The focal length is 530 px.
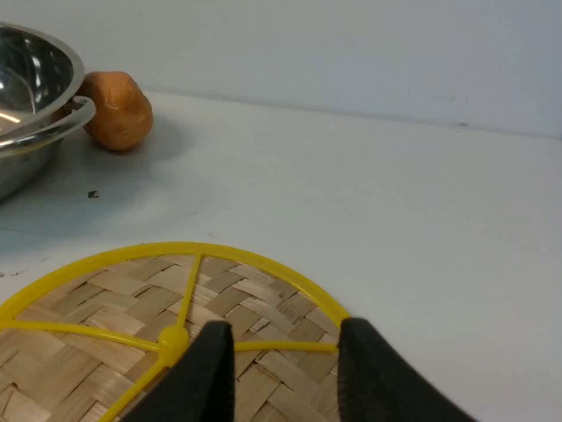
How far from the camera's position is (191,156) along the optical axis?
496mm

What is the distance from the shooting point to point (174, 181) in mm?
457

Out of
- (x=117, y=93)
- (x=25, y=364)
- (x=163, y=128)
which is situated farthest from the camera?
(x=163, y=128)

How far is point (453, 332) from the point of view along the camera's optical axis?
0.34 meters

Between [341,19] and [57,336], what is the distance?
410 millimetres

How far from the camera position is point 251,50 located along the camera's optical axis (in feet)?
1.88

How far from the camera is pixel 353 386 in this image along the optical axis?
0.10 meters

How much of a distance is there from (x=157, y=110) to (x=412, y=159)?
0.896 feet

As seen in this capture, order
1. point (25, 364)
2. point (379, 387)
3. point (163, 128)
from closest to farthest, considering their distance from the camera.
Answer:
point (379, 387), point (25, 364), point (163, 128)

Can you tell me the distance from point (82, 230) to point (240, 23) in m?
0.29

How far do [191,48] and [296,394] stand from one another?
41.9 centimetres

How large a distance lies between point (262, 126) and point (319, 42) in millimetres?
106

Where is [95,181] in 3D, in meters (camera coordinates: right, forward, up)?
(-0.156, 0.446, 0.024)

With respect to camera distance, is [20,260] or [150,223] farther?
[150,223]

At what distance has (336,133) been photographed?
0.56m

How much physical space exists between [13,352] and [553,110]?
55.3 cm

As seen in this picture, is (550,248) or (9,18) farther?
(9,18)

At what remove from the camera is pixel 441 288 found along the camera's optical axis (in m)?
0.37

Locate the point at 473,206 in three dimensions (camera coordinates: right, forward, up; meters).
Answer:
(0.167, 0.464, 0.004)

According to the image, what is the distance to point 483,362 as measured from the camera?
1.040ft

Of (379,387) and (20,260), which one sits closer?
(379,387)

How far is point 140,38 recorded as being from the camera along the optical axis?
575mm

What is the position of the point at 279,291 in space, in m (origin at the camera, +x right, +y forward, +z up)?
(-0.001, 0.338, -0.051)
